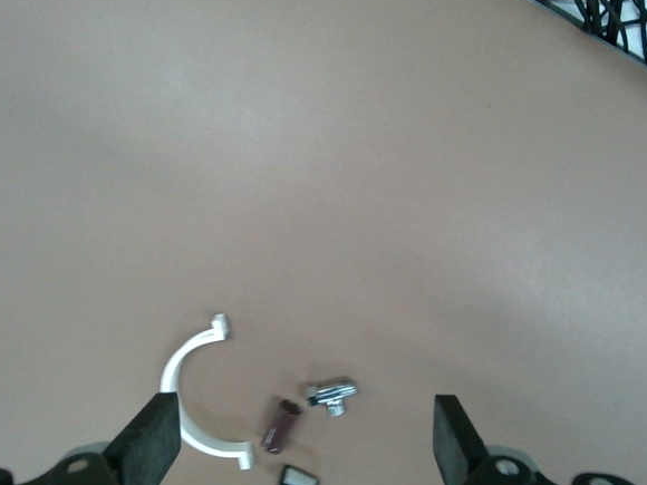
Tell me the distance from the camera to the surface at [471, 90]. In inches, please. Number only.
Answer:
19.3
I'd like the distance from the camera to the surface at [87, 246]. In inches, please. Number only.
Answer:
21.3
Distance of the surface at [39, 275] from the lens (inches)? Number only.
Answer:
21.6
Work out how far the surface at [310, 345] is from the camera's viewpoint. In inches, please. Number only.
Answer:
21.2
